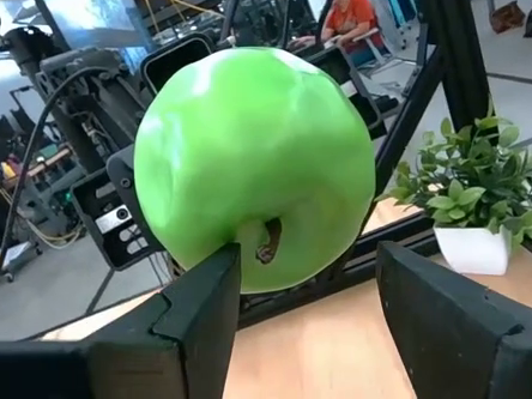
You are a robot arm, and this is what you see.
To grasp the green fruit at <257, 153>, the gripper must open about 6.7 cm.
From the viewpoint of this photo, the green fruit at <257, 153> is 9.6 cm away.
